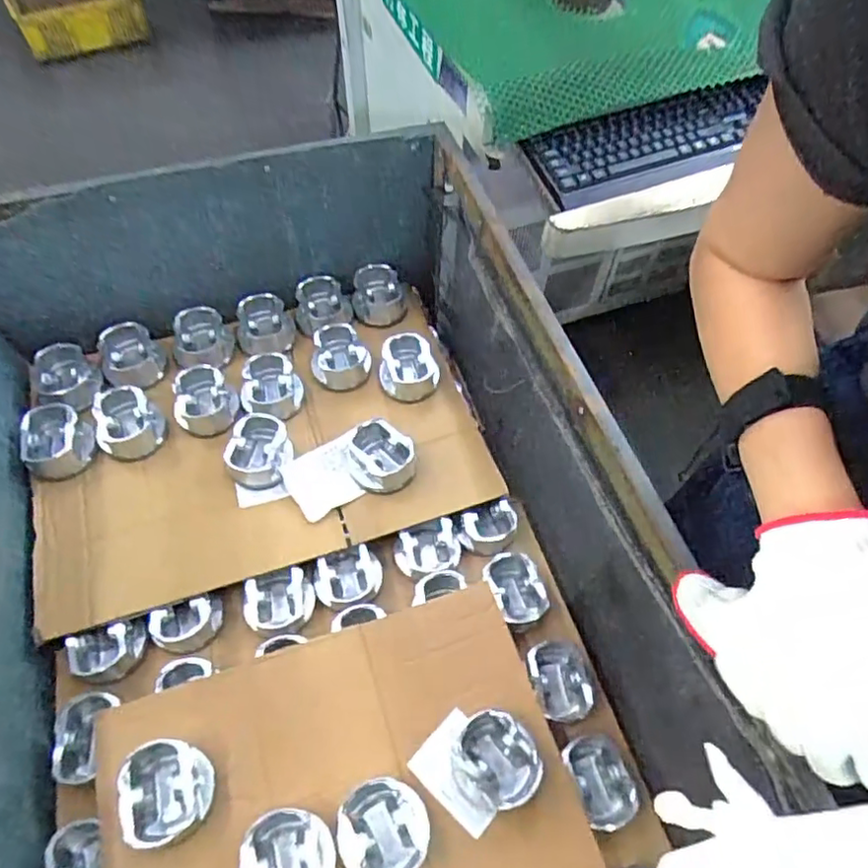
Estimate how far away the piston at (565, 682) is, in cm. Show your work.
Endpoints: (562, 641), (562, 724)
True span ≈ 10.6 cm
Span in pixels = 724 − 641 = 83 px
Focal length ≈ 620 px
Distance from the camera = focal length × true span ÷ span in pixels = 620 × 10.6 ÷ 83 = 79.2 cm
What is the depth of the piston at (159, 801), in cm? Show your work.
Endpoints: (164, 738), (164, 848)
True span ≈ 11.6 cm
Span in pixels = 848 − 738 = 110 px
Distance from the camera = focal length × true span ÷ span in pixels = 620 × 11.6 ÷ 110 = 65.4 cm
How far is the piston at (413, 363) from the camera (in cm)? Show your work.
Endpoints: (409, 332), (409, 403)
True span ≈ 11.3 cm
Span in pixels = 403 − 332 = 71 px
Distance from the camera = focal length × true span ÷ span in pixels = 620 × 11.3 ÷ 71 = 98.7 cm
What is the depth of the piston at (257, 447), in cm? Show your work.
Endpoints: (258, 412), (258, 490)
True span ≈ 11.3 cm
Span in pixels = 490 − 412 = 78 px
Distance from the camera = focal length × true span ÷ span in pixels = 620 × 11.3 ÷ 78 = 89.8 cm
